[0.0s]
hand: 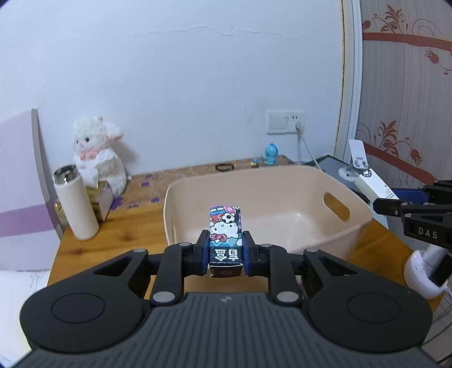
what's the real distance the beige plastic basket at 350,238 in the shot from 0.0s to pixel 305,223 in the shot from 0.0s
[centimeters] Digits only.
18.8
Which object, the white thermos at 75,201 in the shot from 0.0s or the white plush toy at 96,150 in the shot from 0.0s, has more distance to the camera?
white plush toy
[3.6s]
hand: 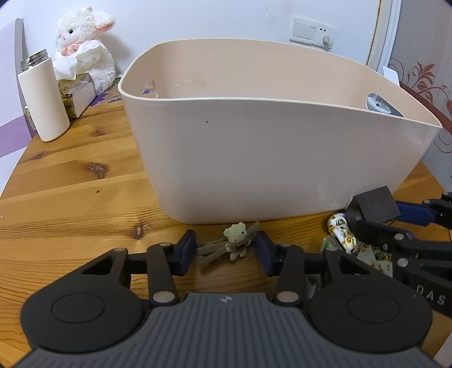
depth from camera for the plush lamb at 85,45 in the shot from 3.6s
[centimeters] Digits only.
30.1
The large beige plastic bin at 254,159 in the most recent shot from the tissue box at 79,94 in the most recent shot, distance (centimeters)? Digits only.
39.2
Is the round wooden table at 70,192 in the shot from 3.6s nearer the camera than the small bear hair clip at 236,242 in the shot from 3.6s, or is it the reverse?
small bear hair clip
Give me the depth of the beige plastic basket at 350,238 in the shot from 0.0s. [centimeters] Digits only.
25.3
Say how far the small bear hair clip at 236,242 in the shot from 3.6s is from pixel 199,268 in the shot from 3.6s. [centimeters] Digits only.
3.6
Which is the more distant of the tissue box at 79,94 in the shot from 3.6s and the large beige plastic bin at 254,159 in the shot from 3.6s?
tissue box
